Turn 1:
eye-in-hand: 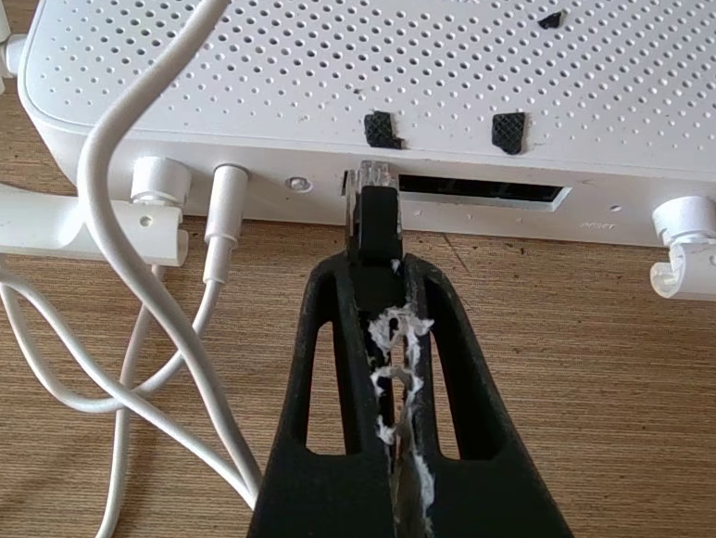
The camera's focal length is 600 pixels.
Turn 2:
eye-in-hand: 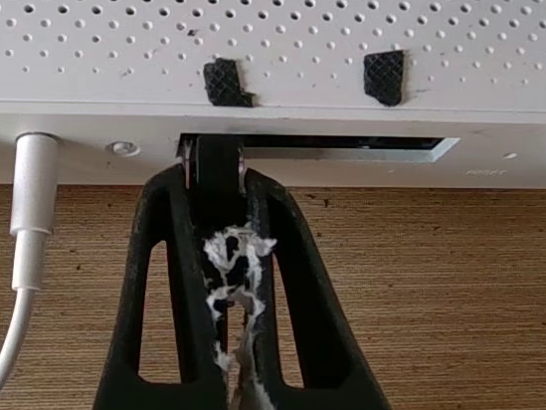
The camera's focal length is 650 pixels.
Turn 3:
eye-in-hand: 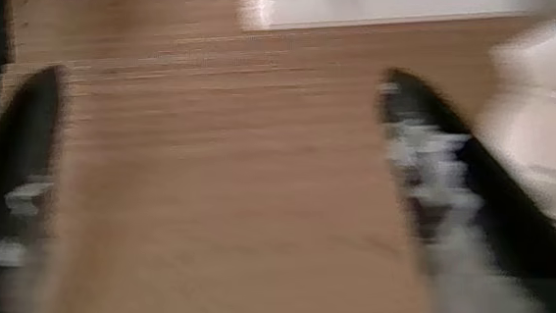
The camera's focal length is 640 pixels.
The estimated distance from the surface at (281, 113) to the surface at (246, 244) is 0.039 metres.
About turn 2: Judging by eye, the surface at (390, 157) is 0.140 metres from the camera.
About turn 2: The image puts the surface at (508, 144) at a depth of 0.138 metres.
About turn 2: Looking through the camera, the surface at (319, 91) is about 0.121 metres away.
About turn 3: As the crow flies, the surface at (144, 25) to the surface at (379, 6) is 0.067 metres.
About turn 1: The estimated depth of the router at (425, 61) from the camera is 0.147 metres.
